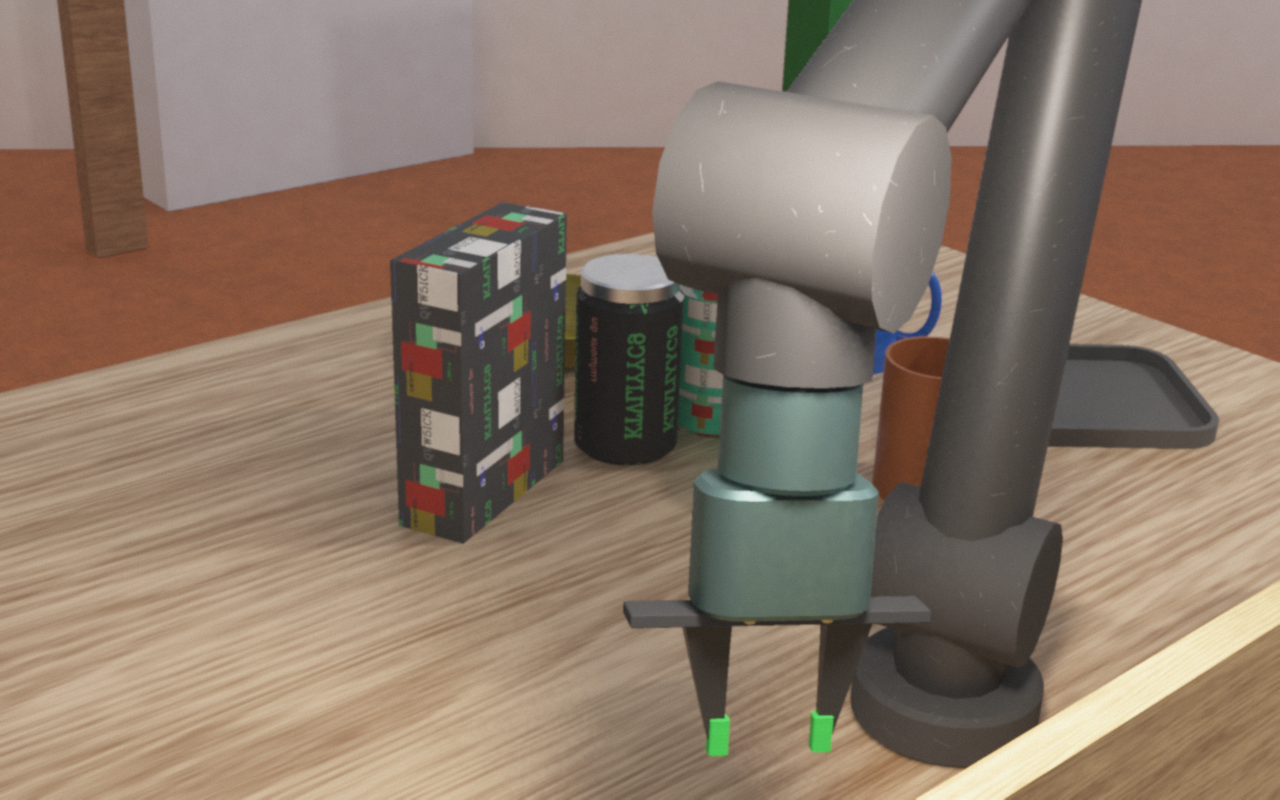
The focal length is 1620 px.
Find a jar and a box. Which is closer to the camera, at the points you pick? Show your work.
Jar: pixel (627, 360), depth ≈ 125.2 cm
Box: pixel (478, 367), depth ≈ 113.7 cm
Depths: 113.7 < 125.2
Closer to the camera: box
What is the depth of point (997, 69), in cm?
454.6
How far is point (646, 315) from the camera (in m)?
1.239
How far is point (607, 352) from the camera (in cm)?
125.3
